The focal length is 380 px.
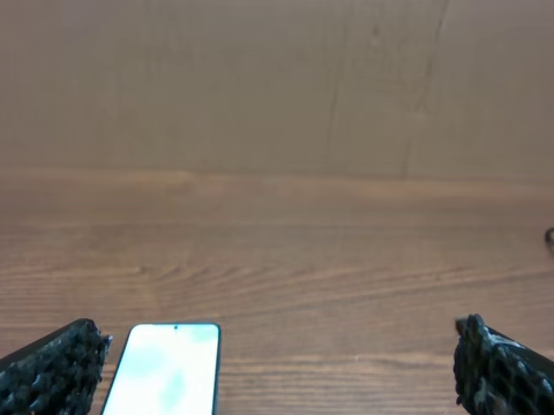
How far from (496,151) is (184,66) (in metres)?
0.551

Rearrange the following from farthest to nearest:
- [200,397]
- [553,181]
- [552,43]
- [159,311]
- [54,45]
1. [553,181]
2. [552,43]
3. [54,45]
4. [159,311]
5. [200,397]

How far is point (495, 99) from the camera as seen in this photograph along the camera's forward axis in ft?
2.021

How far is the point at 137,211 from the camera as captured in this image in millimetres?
495

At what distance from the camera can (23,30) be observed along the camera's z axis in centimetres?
51.0

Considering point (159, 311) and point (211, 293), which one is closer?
point (159, 311)

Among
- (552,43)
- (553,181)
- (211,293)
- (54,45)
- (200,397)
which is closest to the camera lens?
(200,397)

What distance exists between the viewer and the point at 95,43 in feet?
1.722

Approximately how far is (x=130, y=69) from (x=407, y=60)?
1.365 ft

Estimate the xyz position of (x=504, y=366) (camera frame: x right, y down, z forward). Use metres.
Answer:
(0.047, 0.033, 0.076)

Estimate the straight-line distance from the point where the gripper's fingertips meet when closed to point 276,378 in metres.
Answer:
0.220

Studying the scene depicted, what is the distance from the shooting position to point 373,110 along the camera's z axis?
0.606m

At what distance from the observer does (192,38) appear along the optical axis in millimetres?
534

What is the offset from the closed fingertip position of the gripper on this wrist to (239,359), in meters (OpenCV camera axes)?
(-0.031, 0.089, 0.209)

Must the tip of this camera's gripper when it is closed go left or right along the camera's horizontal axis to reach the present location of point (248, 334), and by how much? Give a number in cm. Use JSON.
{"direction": "left", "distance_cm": 2.6}

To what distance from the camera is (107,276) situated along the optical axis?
15.02 inches

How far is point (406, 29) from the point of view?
0.554 meters

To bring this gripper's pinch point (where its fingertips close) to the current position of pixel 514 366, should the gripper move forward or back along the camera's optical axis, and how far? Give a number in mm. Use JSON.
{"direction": "back", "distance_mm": 22}

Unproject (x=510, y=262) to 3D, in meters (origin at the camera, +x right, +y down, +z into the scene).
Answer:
(0.290, 0.068, 0.455)

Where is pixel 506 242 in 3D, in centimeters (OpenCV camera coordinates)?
(30.9, 4.8, 49.6)

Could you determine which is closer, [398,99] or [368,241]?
[368,241]

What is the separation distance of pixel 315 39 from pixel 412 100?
0.616 feet

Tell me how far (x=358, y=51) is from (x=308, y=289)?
0.378m

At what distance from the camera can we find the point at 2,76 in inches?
21.00

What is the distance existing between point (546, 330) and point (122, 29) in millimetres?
623

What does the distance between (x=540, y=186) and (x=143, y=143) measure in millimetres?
708

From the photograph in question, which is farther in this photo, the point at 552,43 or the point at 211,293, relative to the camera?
the point at 552,43
